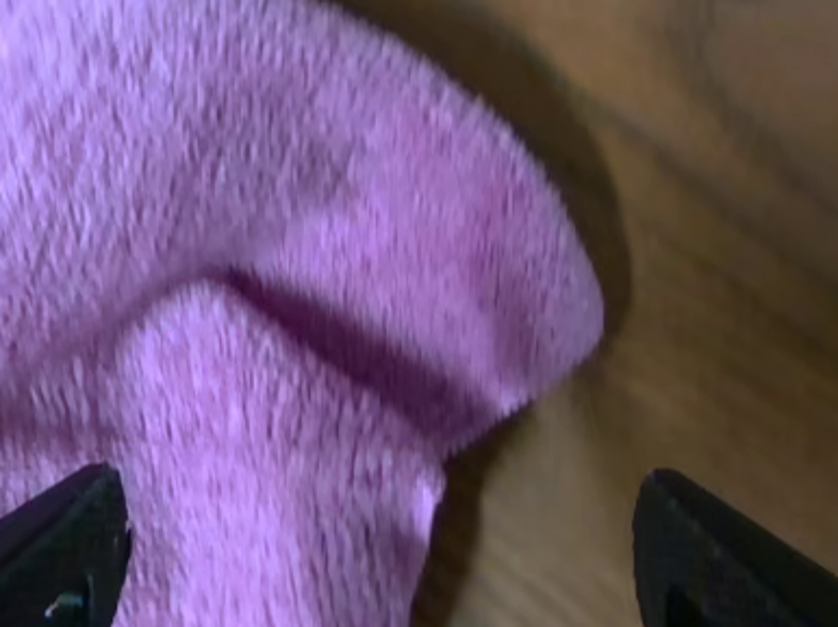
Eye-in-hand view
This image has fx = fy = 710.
The off-center distance of the purple cloth near x=242, y=289 from the gripper centerline is 3.3 centimetres left.
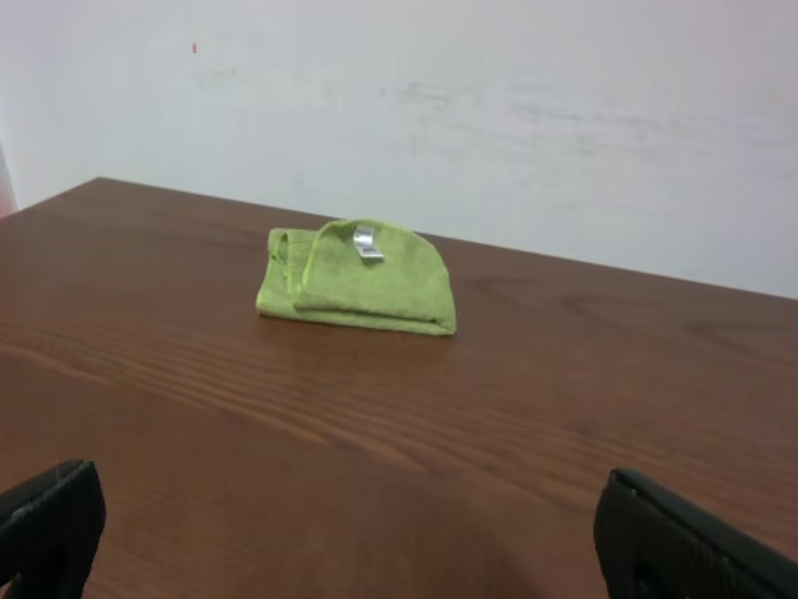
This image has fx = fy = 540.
The off-center distance of the small white tag near x=369, y=252 from the gripper centerline is 2.0 centimetres right.
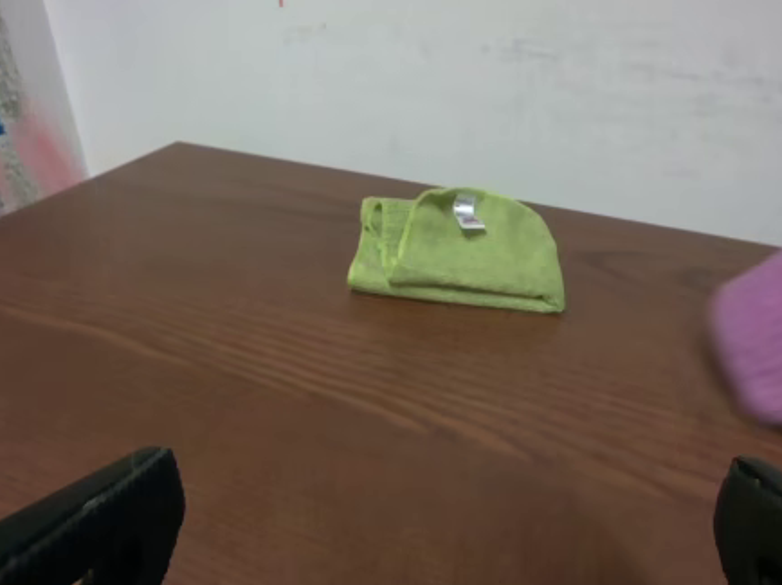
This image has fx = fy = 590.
The off-center distance of the green cloth near x=427, y=261 from the gripper centerline is 1.5 centimetres left.
